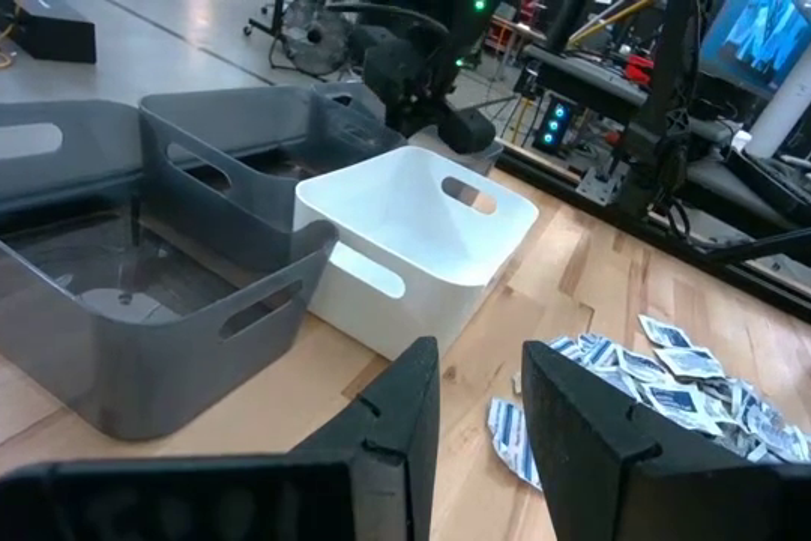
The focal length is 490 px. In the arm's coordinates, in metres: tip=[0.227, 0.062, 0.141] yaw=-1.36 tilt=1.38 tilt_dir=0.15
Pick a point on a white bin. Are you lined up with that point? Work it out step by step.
White bin: at (382, 265)
Spot straight below the gripper: below the image
Offset right in the image ≈ -0.018 m
Offset up in the image ≈ 0.172 m
Image right, in the arm's axes = (cos(yaw), sin(yaw)) = (cos(-1.36), sin(-1.36)) = (0.209, -0.978)
Image up, in the arm's axes = (-sin(yaw), cos(yaw)) = (0.978, 0.209)
Move = offset right * image right + offset up * image up = -0.018 * (0.209, -0.978) + 0.172 * (0.978, 0.209) = (0.164, 0.054) m
Target = tip + move = (0.227, 0.062) + (0.164, 0.054) = (0.391, 0.116) m
Distance to move = sqrt(0.164^2 + 0.054^2) = 0.173 m
Lined up (within 0.02 m)? 0.173 >= 0.02, so no
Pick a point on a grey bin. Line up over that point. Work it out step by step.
Grey bin: at (134, 290)
Spot straight below the gripper: below the image
Offset right in the image ≈ -0.177 m
Offset up in the image ≈ 0.197 m
Image right, in the arm's axes = (cos(yaw), sin(yaw)) = (cos(-1.36), sin(-1.36)) = (0.209, -0.978)
Image up, in the arm's axes = (-sin(yaw), cos(yaw)) = (0.978, 0.209)
Move = offset right * image right + offset up * image up = -0.177 * (0.209, -0.978) + 0.197 * (0.978, 0.209) = (0.156, 0.214) m
Target = tip + move = (0.227, 0.062) + (0.156, 0.214) = (0.383, 0.276) m
Distance to move = sqrt(0.156^2 + 0.214^2) = 0.265 m
Lined up before the move (within 0.02 m)? 0.265 >= 0.02, so no
